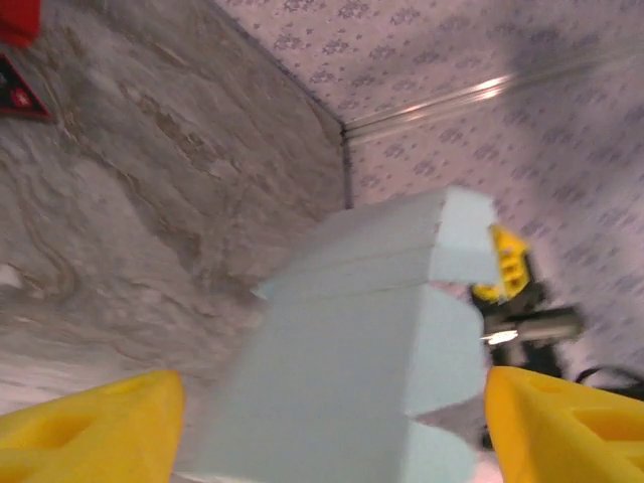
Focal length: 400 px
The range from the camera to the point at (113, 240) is 392 mm.
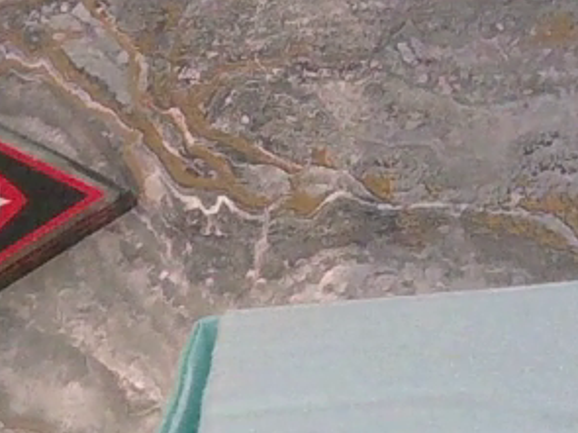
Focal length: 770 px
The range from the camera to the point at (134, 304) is 156 mm.
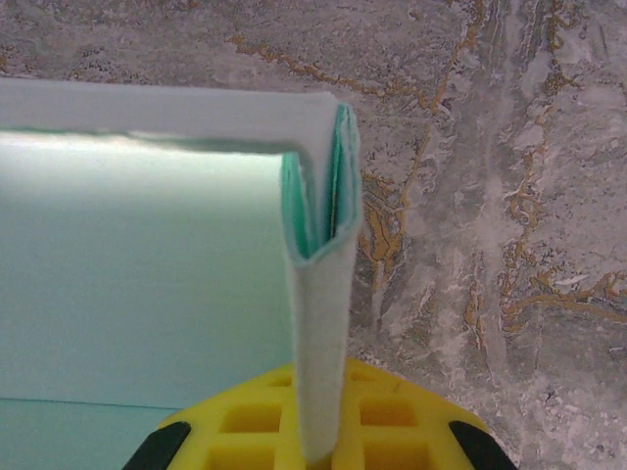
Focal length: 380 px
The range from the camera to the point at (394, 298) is 126 mm.
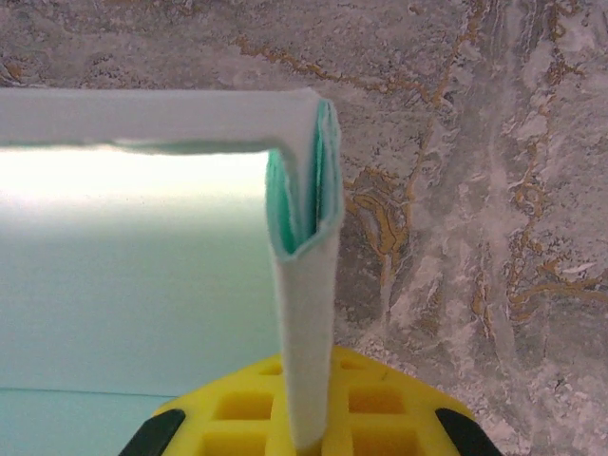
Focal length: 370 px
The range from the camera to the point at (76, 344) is 118 mm.
